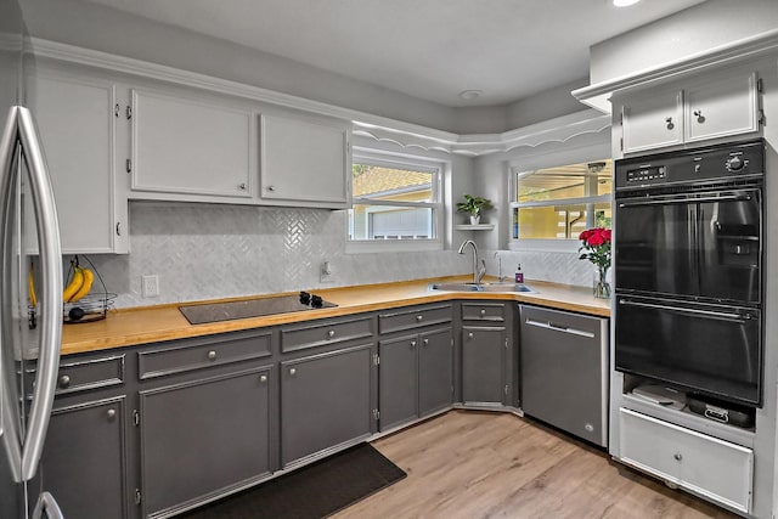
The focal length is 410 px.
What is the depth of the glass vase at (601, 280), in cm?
278.3
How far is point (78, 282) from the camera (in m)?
1.979
